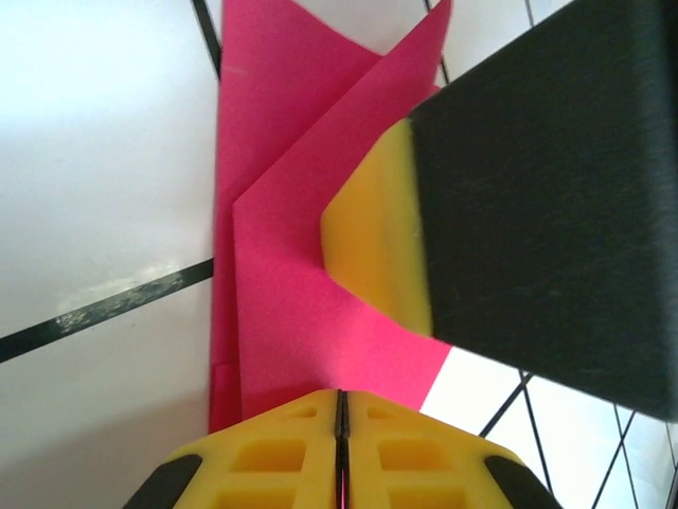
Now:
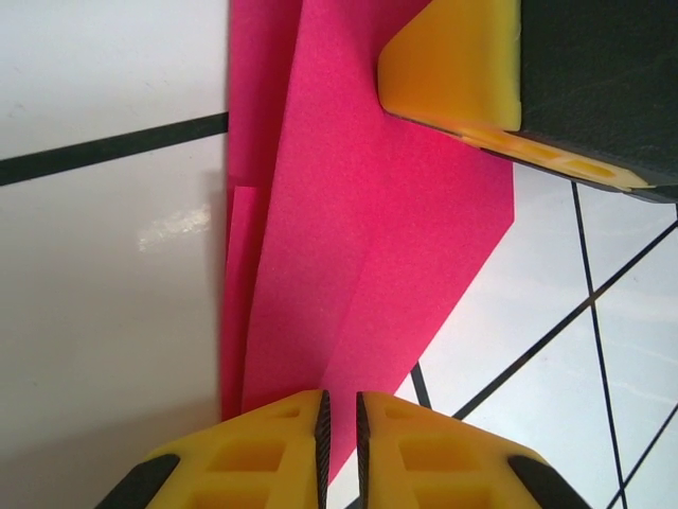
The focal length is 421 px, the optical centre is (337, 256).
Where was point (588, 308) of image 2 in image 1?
[522, 391]
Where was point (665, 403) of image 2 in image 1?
[599, 467]
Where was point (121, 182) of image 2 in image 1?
[54, 366]
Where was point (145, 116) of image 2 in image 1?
[81, 294]
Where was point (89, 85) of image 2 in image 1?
[21, 274]
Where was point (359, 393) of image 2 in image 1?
on the gripper
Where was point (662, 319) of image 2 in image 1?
hidden
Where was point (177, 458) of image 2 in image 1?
on the gripper
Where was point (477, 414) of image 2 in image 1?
out of view
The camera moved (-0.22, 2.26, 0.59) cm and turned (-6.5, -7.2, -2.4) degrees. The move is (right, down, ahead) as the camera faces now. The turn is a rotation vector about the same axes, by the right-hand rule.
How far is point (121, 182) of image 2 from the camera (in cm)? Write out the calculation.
In image 1: (54, 366)
Lens distortion: small
Corrected for the turn = (54, 366) rotated by (6.5, 7.2, 2.4) degrees = (127, 301)
Disparity in y = 301 − 182 = 119 px
Pixels from centre = 301 − 256 = 45 px
Depth = (focal length × move down − pixels from centre × move ahead) ÷ disparity = (421 × 2.26 − 45 × 0.59) ÷ 119 = (951.46 − 26.55) ÷ 119 = 924.91 ÷ 119 = 7.8 cm
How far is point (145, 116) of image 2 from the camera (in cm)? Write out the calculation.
In image 1: (81, 294)
Lens distortion: small
Corrected for the turn = (81, 294) rotated by (6.5, 7.2, 2.4) degrees = (149, 236)
Disparity in y = 236 − 116 = 120 px
Pixels from centre = 236 − 256 = -20 px
Depth = (focal length × move down − pixels from centre × move ahead) ÷ disparity = (421 × 2.26 − (-20) × 0.59) ÷ 120 = (951.46 − (-11.8)) ÷ 120 = 963.26 ÷ 120 = 8.0 cm
